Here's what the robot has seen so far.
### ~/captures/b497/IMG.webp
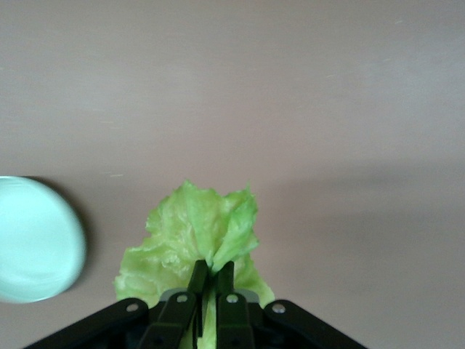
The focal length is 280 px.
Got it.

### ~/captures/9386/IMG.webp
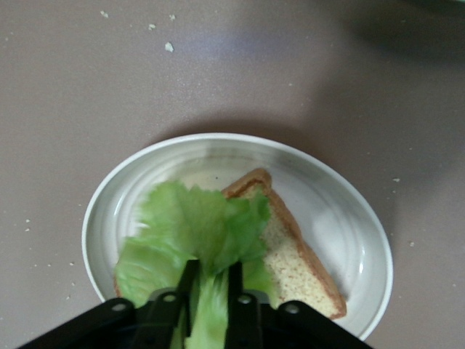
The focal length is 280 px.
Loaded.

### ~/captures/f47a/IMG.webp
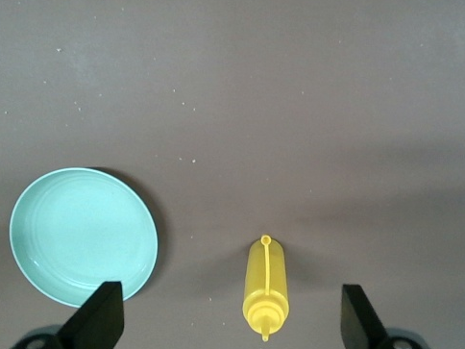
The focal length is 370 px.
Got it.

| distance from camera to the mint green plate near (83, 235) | 535 mm |
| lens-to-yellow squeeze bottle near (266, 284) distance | 402 mm |
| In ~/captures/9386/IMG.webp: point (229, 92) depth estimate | 162 mm |
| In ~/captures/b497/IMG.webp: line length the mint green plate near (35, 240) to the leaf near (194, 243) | 399 mm |
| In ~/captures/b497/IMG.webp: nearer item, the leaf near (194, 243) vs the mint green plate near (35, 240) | the leaf |
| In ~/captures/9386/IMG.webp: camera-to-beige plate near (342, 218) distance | 174 mm |
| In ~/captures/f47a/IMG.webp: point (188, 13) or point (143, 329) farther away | point (143, 329) |
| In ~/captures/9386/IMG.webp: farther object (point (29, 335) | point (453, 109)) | point (29, 335) |
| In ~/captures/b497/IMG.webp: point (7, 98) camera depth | 401 mm |
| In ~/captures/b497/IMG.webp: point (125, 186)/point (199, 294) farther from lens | point (125, 186) |
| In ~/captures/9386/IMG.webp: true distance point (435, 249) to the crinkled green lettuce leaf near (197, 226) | 156 mm |
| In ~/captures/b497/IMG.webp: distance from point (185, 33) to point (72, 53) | 159 mm |
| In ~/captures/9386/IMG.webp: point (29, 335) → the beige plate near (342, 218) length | 342 mm |
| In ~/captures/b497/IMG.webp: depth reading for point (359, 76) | 367 mm |
